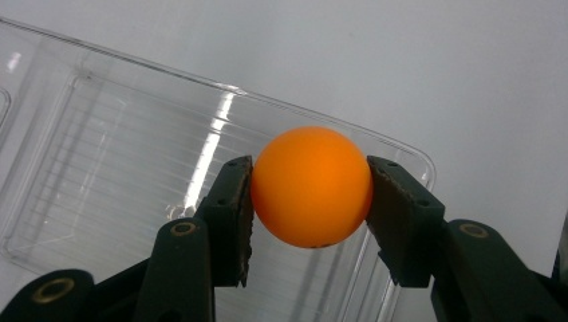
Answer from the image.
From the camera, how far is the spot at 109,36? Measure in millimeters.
Approximately 235 mm.
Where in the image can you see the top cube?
I can't see the top cube here.
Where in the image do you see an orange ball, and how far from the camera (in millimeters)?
311,185, 70 mm
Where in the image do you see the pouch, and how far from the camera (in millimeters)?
I'd need a view that shows the pouch, and this one doesn't.
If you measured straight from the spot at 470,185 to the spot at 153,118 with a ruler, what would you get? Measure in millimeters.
I get 238 mm.
